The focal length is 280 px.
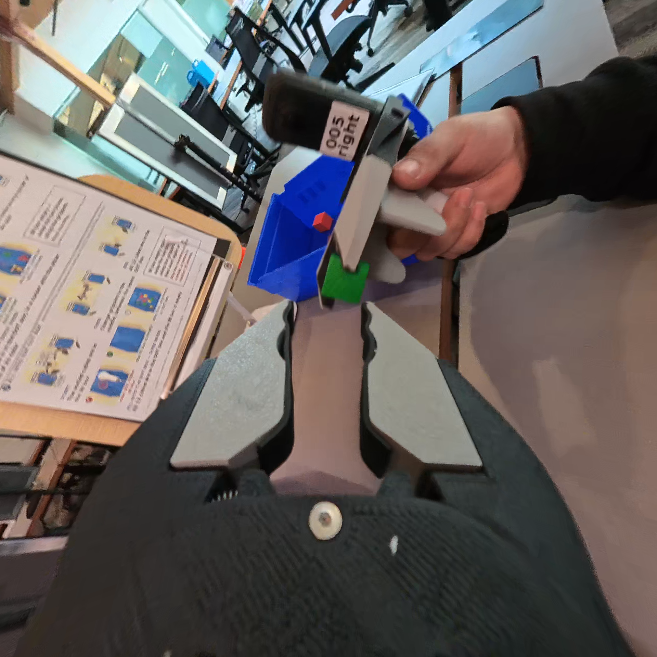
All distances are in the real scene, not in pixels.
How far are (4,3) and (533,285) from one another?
676.1 cm

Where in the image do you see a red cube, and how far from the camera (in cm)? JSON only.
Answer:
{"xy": [322, 221], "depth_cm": 52.6}

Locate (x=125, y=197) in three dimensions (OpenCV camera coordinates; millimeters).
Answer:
(-289, -187, 393)

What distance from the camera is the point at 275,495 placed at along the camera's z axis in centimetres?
5.5

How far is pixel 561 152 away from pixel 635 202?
0.339 feet

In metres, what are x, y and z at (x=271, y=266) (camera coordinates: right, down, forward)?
(-0.103, -0.113, 0.502)

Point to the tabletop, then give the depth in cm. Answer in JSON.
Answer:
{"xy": [551, 355], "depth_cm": 23.8}

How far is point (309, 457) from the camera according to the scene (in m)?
0.368

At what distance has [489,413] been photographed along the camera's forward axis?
7.5cm

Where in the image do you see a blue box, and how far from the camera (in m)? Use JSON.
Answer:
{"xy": [281, 248], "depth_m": 0.525}

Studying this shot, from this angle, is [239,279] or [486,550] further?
[239,279]

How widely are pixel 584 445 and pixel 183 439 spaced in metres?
0.271

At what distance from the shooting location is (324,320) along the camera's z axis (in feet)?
1.496

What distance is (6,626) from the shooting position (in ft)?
1.605

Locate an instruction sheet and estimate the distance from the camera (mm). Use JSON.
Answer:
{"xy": [89, 284], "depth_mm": 352}

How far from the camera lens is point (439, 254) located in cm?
21.2

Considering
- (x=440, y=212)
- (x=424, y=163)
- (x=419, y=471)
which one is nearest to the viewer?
(x=419, y=471)

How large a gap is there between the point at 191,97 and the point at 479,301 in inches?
124.92

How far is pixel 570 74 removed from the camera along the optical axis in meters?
0.324

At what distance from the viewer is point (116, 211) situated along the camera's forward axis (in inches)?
15.09

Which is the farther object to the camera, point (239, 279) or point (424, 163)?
point (239, 279)
